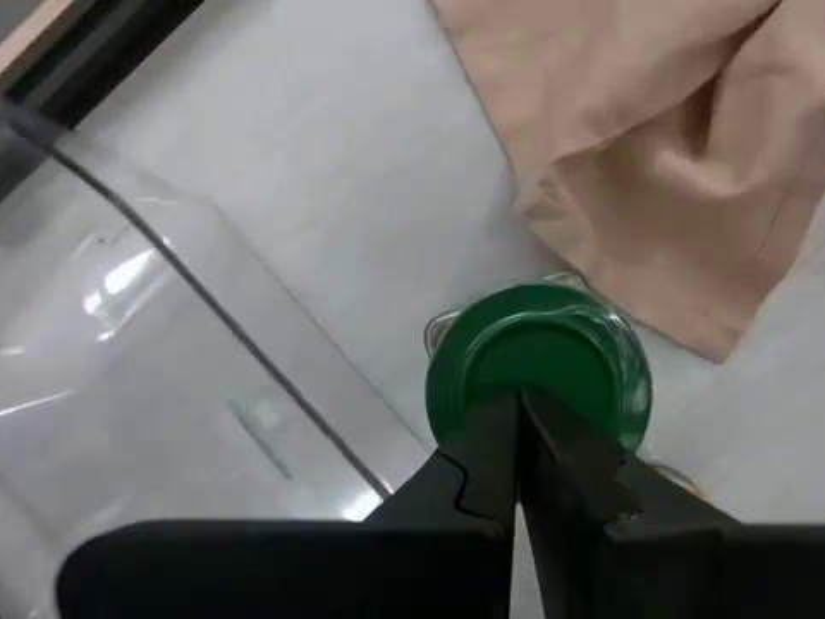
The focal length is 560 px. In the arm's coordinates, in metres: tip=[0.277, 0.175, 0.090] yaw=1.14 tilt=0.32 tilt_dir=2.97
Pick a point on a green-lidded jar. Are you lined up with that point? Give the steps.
Green-lidded jar: at (566, 351)
Going straight down, the gripper lands at: (520, 355)
Error right in the picture ~ 0.009 m
Error up in the picture ~ 0.012 m
Picture right, in the arm's axes = (cos(yaw), sin(yaw)) = (cos(1.14), sin(1.14)) = (0.418, 0.909)
Picture up, in the arm's axes = (-sin(yaw), cos(yaw)) = (-0.909, 0.418)
Move = error right * picture right + error up * picture up = 0.009 * (0.418, 0.909) + 0.012 * (-0.909, 0.418) = (-0.007, 0.013) m
Goal = tip + move = (0.277, 0.175) + (-0.007, 0.013) = (0.270, 0.188) m
Distance to move = sqrt((-0.007)**2 + 0.013**2) = 0.015 m
Lined up (within 0.02 m)? 0.015 < 0.02, so yes
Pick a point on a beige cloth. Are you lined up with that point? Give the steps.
Beige cloth: at (739, 155)
Going straight down, the gripper lands at: (520, 355)
Error right in the picture ~ 0.067 m
Error up in the picture ~ 0.065 m
Picture right, in the arm's axes = (cos(yaw), sin(yaw)) = (cos(1.14), sin(1.14)) = (0.418, 0.909)
Picture up, in the arm's axes = (-sin(yaw), cos(yaw)) = (-0.909, 0.418)
Move = error right * picture right + error up * picture up = 0.067 * (0.418, 0.909) + 0.065 * (-0.909, 0.418) = (-0.031, 0.088) m
Goal = tip + move = (0.277, 0.175) + (-0.031, 0.088) = (0.246, 0.263) m
Distance to move = sqrt((-0.031)**2 + 0.088**2) = 0.093 m
Lined up (within 0.02 m)? 0.093 >= 0.02, so no
